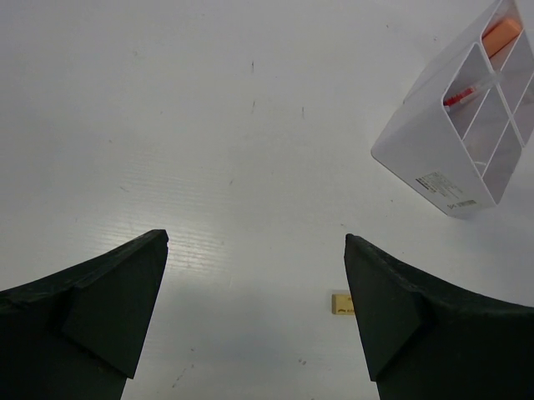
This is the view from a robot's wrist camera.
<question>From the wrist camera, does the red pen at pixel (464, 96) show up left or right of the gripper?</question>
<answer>right</answer>
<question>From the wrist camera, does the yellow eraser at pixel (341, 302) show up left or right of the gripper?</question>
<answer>right</answer>
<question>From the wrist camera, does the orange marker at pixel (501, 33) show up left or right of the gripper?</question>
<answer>right</answer>
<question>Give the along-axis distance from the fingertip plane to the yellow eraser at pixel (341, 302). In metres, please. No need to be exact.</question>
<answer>roughly 0.06 metres</answer>
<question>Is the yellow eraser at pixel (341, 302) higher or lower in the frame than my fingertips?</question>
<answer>lower</answer>
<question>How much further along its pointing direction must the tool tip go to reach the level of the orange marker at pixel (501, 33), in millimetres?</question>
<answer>roughly 315 millimetres</answer>
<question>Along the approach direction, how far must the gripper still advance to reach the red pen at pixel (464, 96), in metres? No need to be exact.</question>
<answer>roughly 0.24 metres</answer>
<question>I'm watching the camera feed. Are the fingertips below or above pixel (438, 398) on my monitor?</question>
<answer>above</answer>
